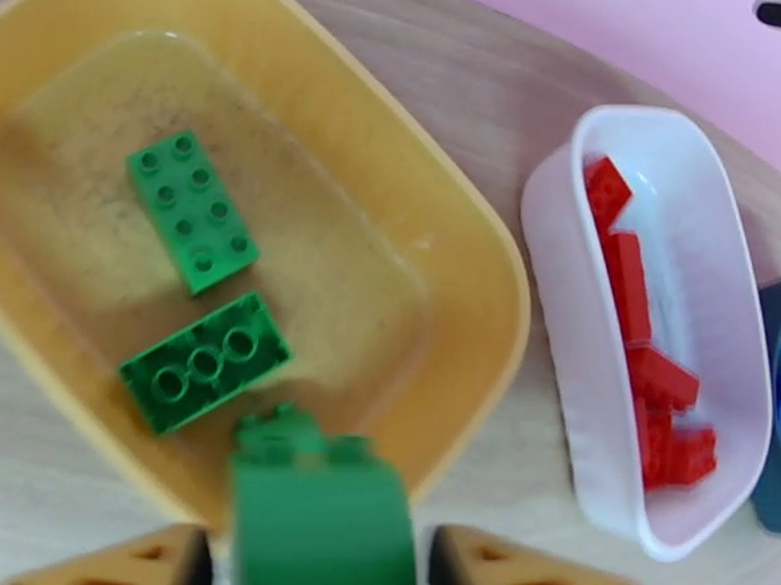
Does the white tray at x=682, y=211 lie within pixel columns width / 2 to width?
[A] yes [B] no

[A] yes

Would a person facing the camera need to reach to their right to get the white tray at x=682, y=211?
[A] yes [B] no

[B] no

